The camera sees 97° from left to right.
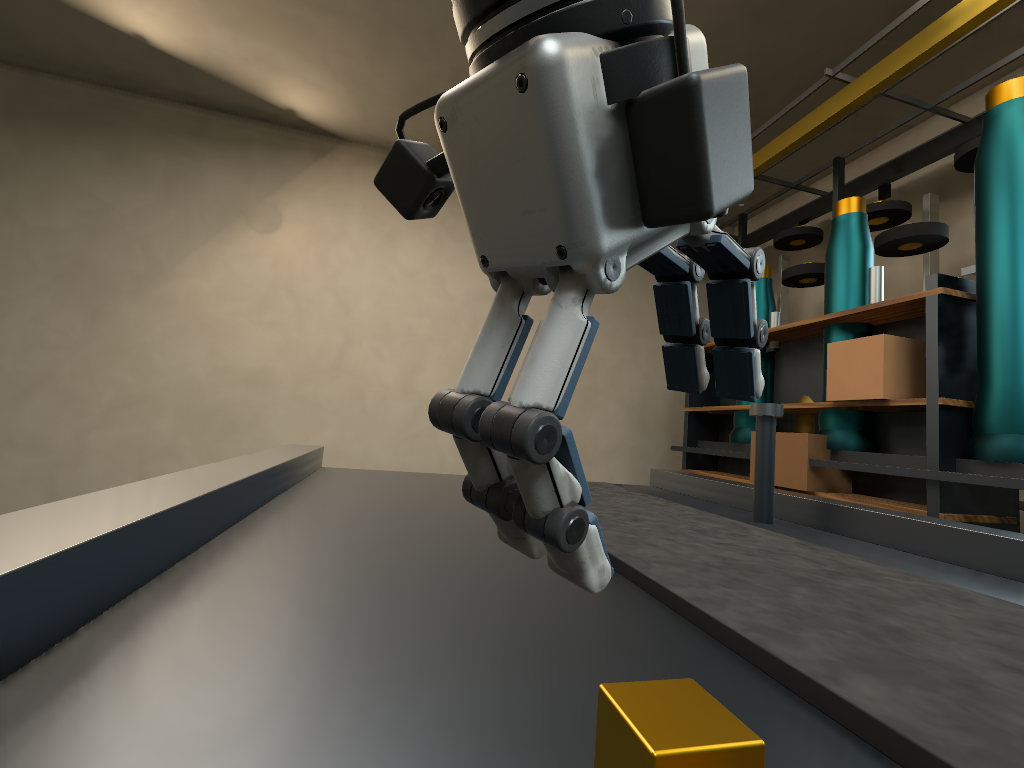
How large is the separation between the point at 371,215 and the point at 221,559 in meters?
4.046

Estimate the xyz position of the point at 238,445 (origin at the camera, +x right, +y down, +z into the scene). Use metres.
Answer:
(-2.280, 0.513, 3.787)

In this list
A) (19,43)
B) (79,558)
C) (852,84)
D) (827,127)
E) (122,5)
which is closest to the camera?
(79,558)

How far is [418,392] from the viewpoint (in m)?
4.191

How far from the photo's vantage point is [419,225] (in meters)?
4.309

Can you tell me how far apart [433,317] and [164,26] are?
8.865 feet

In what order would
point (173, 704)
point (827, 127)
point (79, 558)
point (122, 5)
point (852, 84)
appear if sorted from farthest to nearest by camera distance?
point (122, 5)
point (827, 127)
point (852, 84)
point (79, 558)
point (173, 704)

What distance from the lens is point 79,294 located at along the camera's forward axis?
3584mm

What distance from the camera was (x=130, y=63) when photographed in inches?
136.08

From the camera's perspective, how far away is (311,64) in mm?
3314

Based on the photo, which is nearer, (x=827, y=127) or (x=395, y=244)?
(x=827, y=127)

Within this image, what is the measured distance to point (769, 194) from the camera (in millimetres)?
4496

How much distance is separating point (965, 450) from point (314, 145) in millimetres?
4997

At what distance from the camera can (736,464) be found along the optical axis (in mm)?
3530

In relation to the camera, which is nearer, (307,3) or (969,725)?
(969,725)

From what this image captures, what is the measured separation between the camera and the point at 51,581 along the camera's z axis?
0.408 meters

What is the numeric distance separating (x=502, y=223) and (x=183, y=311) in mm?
4557

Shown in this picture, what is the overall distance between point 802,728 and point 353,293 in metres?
4.232

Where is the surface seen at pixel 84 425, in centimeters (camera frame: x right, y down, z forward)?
(-332.2, 32.2, 352.9)

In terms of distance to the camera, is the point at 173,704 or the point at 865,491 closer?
the point at 173,704

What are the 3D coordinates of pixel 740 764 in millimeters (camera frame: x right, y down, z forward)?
(93, 156, 186)

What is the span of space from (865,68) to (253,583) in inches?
166.29

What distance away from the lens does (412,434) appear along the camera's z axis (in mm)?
4150
